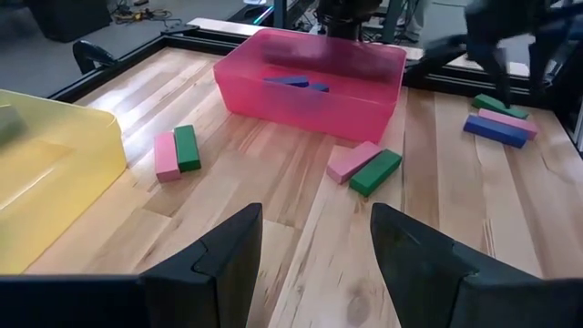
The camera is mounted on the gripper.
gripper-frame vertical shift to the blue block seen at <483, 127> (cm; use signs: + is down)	3
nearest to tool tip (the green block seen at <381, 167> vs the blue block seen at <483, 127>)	green block
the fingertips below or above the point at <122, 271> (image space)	above
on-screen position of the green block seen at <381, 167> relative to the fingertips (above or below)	above
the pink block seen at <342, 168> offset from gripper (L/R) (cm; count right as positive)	5
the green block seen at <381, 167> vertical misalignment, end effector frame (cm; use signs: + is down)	6
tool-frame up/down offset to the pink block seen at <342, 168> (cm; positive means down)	7
